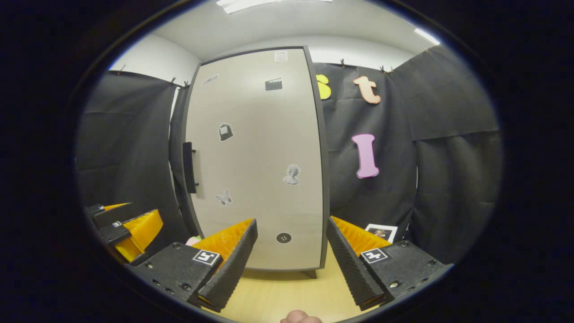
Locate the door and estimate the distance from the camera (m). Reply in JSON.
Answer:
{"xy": [255, 162], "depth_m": 0.303}

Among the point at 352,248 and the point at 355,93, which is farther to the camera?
the point at 355,93

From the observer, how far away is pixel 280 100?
0.984ft

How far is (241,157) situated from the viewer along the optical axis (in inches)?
11.81

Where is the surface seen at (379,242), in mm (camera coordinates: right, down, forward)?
(73, 70, 80)

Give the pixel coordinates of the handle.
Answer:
(188, 167)

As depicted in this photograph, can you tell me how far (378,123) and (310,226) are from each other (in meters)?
0.805

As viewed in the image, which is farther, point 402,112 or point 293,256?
point 402,112

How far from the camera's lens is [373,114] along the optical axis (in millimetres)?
734

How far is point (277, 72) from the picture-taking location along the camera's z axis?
0.296 metres

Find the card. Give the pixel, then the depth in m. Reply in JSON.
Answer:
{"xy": [380, 232], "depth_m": 0.468}

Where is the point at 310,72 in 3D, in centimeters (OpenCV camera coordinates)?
(6.0, -27.6, 30.1)

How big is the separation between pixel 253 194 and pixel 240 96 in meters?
0.261

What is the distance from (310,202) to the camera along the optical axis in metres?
0.315

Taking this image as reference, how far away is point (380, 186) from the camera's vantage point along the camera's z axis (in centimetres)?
72.4

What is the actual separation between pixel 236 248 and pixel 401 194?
3.281ft

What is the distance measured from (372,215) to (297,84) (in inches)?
34.56

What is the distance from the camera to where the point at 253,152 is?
11.86 inches

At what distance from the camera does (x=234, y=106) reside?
294mm

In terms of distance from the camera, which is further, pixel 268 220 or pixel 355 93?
pixel 355 93
